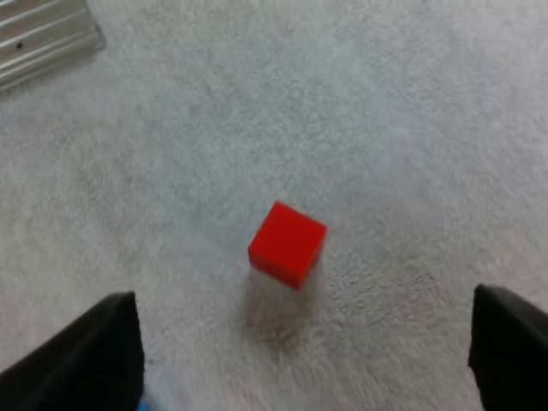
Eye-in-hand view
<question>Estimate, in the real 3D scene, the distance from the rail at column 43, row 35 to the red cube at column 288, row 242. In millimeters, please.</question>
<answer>270 mm.</answer>
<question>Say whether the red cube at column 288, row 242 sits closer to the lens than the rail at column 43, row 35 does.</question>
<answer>Yes.</answer>
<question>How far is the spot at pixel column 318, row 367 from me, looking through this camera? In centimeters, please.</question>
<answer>33.8 cm.</answer>
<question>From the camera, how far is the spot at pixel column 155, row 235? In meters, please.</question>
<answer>0.369 m.</answer>
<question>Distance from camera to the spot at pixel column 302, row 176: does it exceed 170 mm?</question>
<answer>Yes.</answer>
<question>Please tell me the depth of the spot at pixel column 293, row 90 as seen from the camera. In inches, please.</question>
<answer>16.3 in.</answer>
